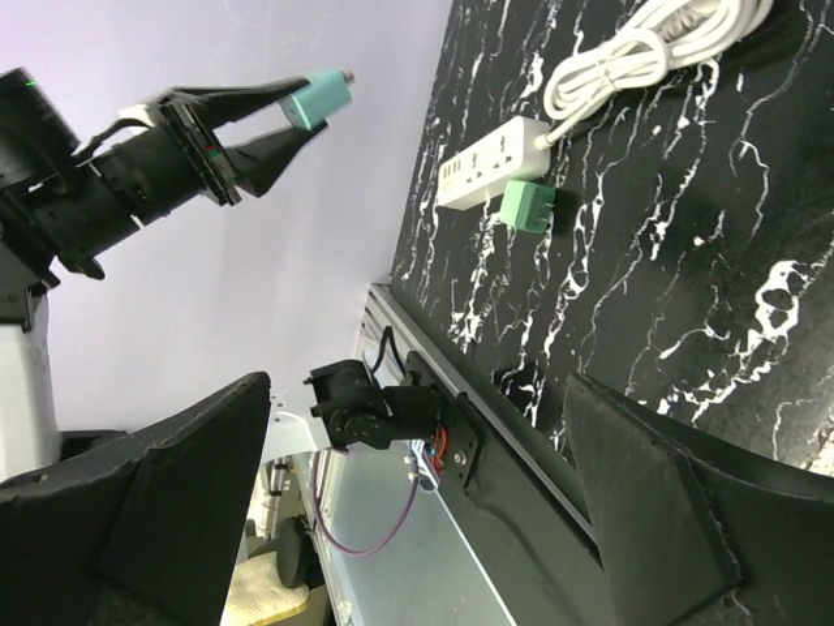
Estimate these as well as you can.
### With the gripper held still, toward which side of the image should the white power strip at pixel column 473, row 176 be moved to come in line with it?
Left.

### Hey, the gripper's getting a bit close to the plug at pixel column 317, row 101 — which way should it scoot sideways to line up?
Left.

